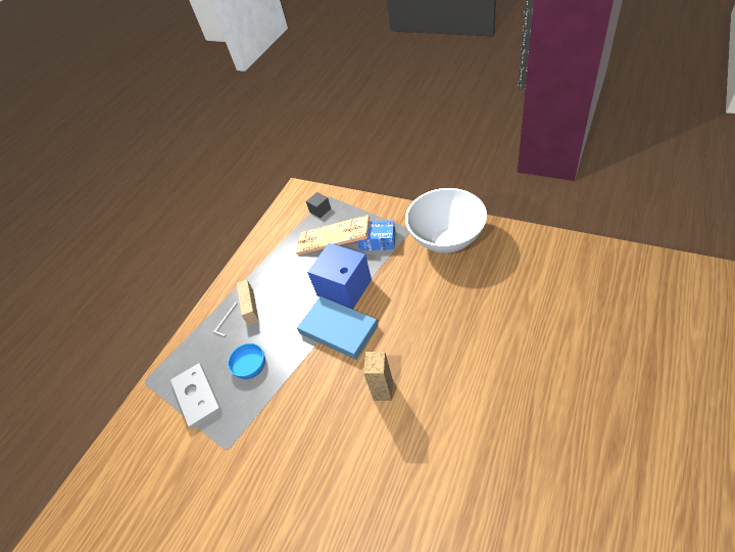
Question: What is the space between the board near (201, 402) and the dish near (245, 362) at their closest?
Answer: 4 cm

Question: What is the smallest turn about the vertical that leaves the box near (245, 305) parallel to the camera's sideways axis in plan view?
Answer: 73 deg

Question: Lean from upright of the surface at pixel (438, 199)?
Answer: 24 deg

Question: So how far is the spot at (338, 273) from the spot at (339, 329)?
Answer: 9 cm

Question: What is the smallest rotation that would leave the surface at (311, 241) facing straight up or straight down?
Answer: 15 deg

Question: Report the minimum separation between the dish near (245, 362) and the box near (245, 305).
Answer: 5 cm

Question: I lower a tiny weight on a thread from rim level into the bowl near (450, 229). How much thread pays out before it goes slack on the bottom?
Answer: 6 cm

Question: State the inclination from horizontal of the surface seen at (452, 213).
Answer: 54 deg

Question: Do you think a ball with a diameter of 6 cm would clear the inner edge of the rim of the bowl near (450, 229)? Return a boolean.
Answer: true

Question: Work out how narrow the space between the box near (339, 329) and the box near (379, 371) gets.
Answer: 5 cm

